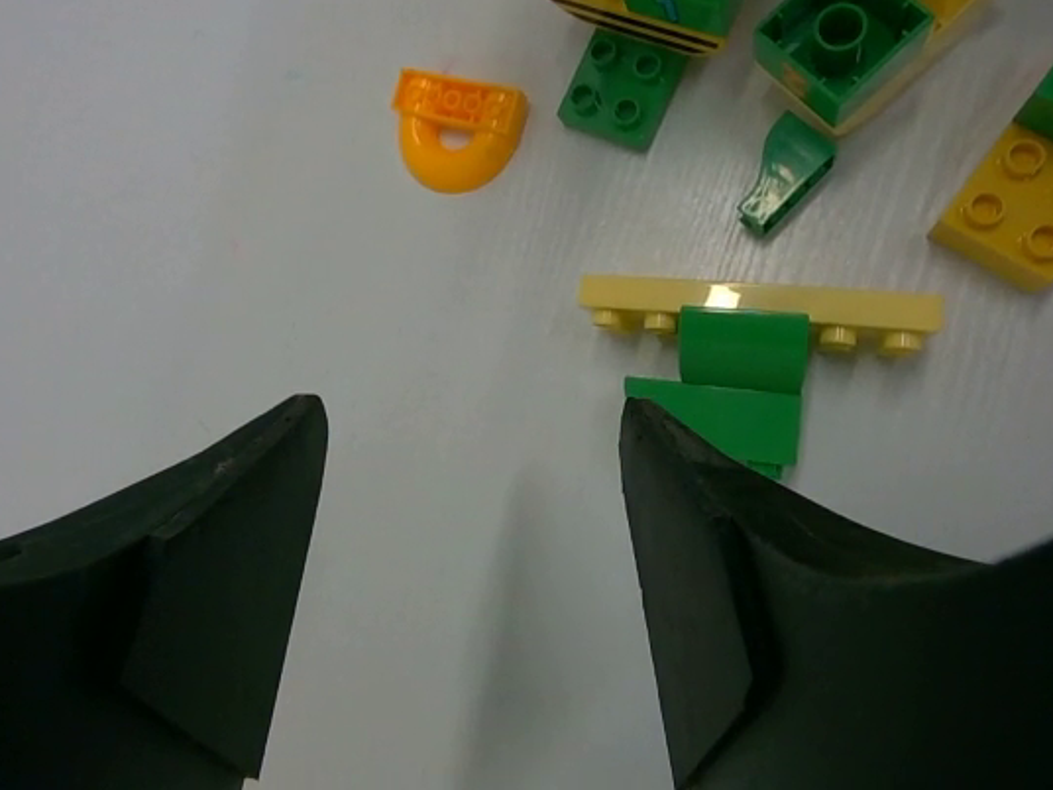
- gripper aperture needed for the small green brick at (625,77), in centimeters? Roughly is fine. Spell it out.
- Three centimetres
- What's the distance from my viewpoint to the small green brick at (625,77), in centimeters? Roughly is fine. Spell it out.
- Twenty-five centimetres
